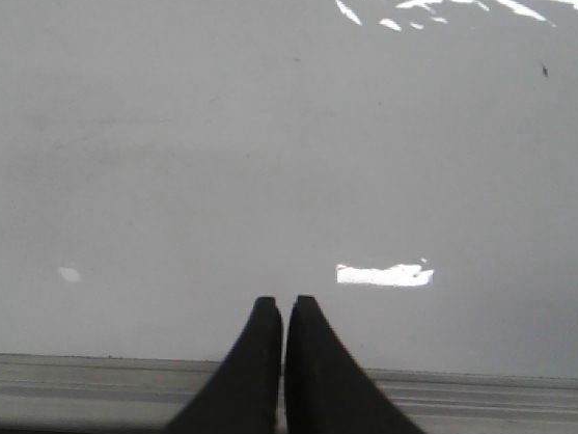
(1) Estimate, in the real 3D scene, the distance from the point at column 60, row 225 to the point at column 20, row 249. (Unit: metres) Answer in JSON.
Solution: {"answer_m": 0.015}
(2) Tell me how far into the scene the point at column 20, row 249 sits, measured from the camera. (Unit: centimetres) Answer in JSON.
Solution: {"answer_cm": 16.9}
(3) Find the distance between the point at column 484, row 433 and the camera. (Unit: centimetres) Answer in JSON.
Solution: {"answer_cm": 15.9}
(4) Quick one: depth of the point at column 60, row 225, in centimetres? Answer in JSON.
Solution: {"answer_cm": 17.0}
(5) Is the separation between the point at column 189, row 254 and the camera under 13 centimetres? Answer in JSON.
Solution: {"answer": false}
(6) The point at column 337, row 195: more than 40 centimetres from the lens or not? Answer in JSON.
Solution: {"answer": false}
